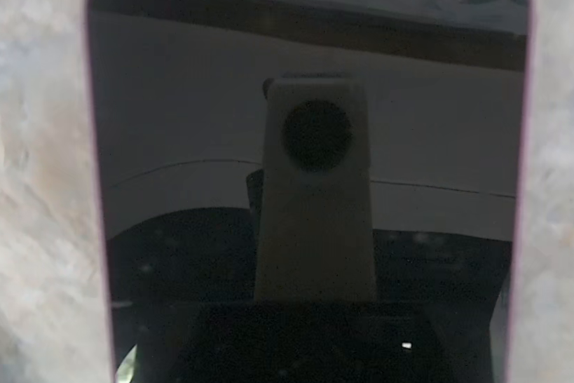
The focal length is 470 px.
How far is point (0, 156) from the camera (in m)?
0.088
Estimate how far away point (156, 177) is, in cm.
8.3
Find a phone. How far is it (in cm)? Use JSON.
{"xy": [310, 66], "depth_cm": 8.0}
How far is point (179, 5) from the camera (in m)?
0.078
